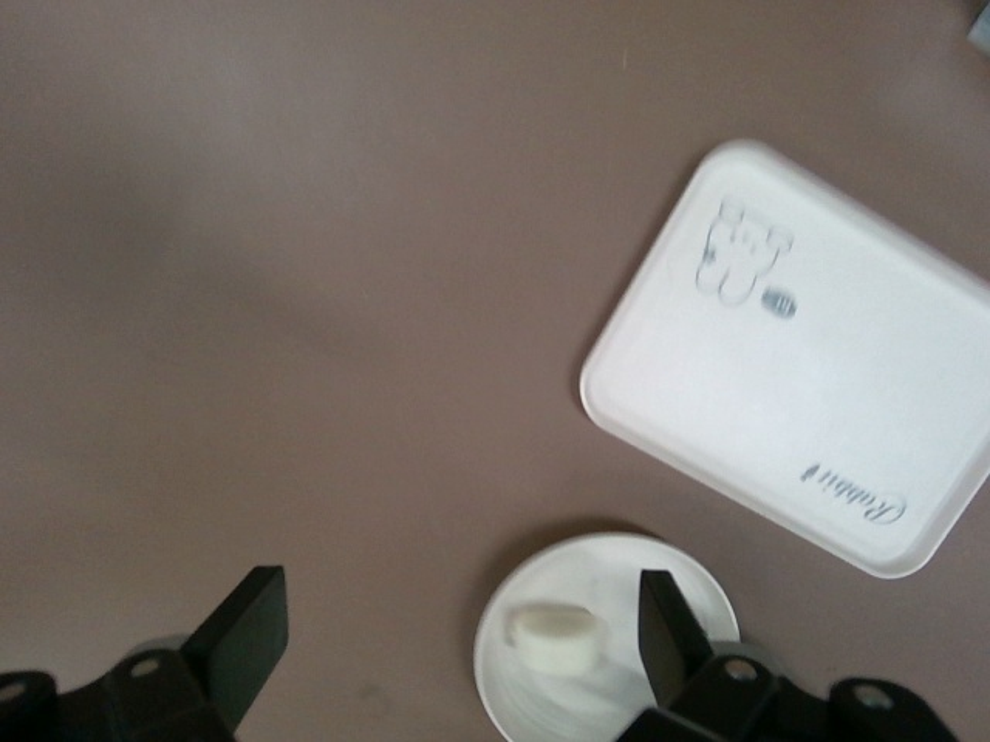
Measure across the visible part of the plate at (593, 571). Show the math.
Physical size ≈ 19.7 cm
Opposite edges: (489, 714), (687, 556)
Size in pixels = √((687 - 489)² + (714 - 556)²) = 253 px
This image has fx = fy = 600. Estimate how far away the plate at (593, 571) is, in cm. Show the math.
Depth = focal length · physical size / size in pixels = 600 · 19.7 / 253 = 46.7 cm
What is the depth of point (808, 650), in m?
0.475
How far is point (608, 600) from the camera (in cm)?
46.1
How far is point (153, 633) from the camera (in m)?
0.464
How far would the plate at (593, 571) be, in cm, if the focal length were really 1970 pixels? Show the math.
Depth = focal length · physical size / size in pixels = 1970 · 19.7 / 253 = 153.4 cm
